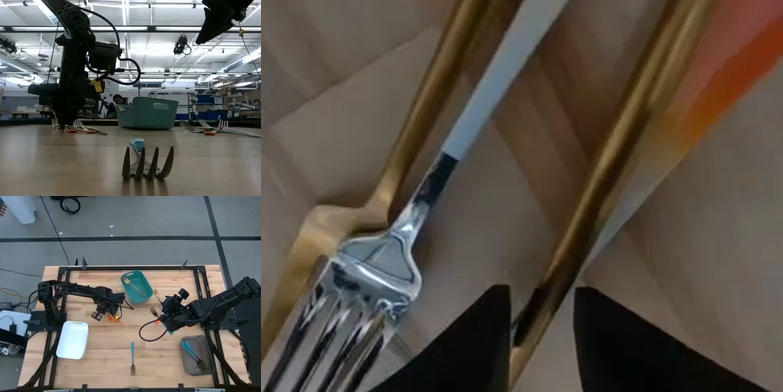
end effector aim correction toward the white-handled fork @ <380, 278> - Left: 0.04 m; up: 0.01 m.
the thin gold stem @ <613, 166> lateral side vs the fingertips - Right.
